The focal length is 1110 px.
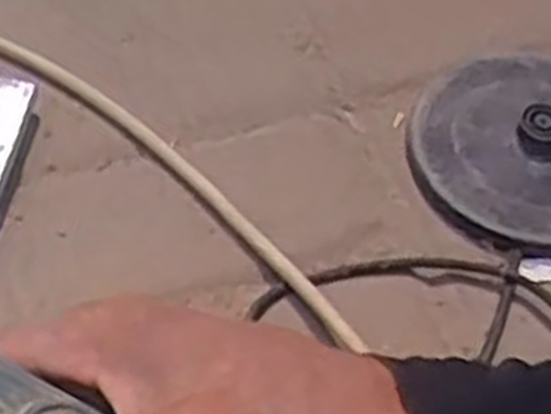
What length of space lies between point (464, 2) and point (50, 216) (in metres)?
0.33

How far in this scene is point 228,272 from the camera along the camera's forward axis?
2.014 feet

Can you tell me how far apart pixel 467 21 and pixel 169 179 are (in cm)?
25.3

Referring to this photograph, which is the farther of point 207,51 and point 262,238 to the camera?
point 207,51

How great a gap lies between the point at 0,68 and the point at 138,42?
0.09m

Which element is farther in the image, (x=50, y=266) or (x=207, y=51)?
(x=207, y=51)

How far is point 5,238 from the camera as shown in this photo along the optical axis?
619mm

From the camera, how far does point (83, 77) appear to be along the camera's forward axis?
688 millimetres

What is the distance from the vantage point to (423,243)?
0.64m

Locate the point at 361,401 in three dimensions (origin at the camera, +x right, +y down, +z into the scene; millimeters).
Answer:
(20, 46, 259)

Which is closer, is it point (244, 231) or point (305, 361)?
point (305, 361)

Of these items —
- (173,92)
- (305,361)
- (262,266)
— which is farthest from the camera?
(173,92)

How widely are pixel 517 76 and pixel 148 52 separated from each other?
23.3 cm

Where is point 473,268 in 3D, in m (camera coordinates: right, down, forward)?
(0.111, 0.034, 0.624)

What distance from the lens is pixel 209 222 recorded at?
63.1 cm

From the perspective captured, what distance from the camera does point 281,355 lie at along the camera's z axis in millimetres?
265

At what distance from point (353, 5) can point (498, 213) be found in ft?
0.64

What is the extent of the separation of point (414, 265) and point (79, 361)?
367 millimetres

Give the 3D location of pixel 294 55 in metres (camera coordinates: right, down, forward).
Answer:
(0.012, -0.098, 0.723)

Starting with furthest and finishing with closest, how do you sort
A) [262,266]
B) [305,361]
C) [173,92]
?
[173,92] > [262,266] > [305,361]

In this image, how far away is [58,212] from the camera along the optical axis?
631 millimetres

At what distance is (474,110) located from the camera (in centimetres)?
67.8

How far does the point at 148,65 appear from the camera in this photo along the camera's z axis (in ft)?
2.27
